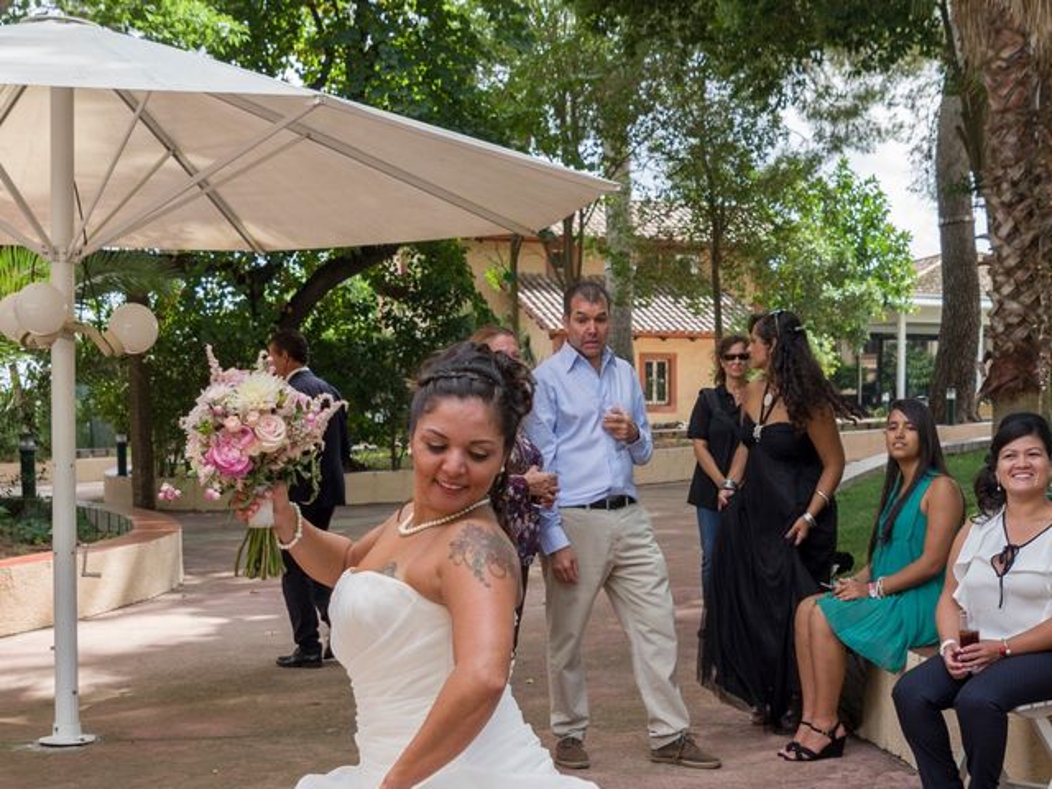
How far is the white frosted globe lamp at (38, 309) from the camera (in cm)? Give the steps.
Edge pixels: (41, 282), (41, 336)
True size ≈ 25.2 cm
Apparent size = 336 - 282 = 54 px
Focal length ≈ 1520 px
Distance from the camera = focal length · true size / apparent size = 1520 · 25.2 / 54 = 709.3 cm
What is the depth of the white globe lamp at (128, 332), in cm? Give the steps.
Edge pixels: (106, 328), (159, 328)
True size ≈ 26.2 cm
Apparent size = 159 - 106 = 53 px
Distance from the camera = focal length · true size / apparent size = 1520 · 26.2 / 53 = 751.4 cm
